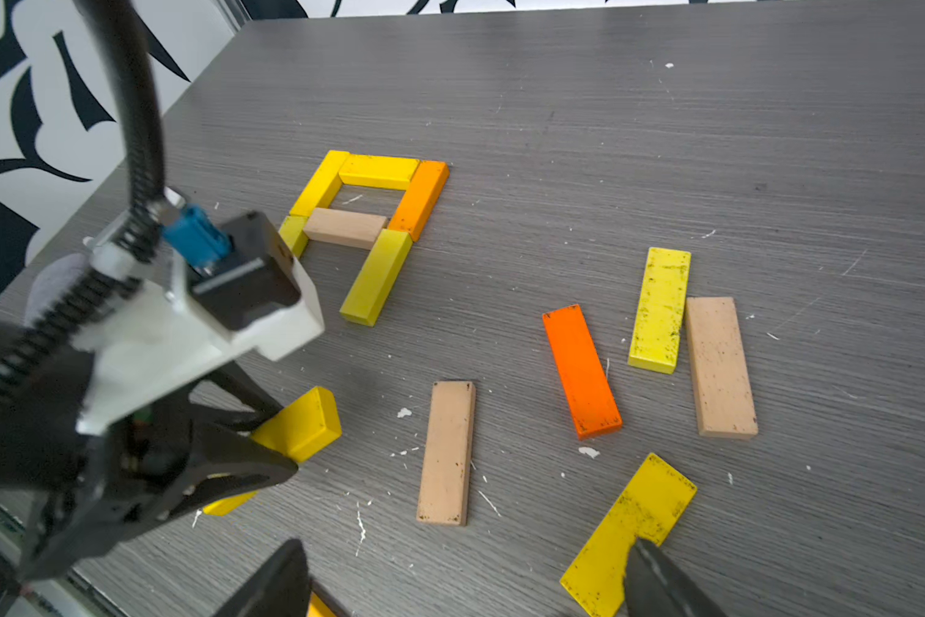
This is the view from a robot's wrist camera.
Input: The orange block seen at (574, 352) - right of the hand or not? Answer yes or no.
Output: Yes.
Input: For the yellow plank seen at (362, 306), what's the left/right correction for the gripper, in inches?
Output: 3.9 in to the left.
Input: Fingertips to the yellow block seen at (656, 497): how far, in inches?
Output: Roughly 7.0 in.
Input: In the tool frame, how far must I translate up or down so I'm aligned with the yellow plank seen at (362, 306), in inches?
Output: 2.2 in down.
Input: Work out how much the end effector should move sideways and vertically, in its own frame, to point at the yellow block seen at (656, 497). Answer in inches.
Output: 4.0 in to the right; 3.9 in down.
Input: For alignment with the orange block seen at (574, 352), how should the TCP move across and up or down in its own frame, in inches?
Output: 2.6 in to the right; 2.2 in down.
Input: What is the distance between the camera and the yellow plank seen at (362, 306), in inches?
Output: Roughly 13.7 in.
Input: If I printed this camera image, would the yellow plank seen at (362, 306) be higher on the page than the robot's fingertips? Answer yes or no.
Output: Yes.
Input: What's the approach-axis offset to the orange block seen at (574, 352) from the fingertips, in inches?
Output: Roughly 7.2 in.
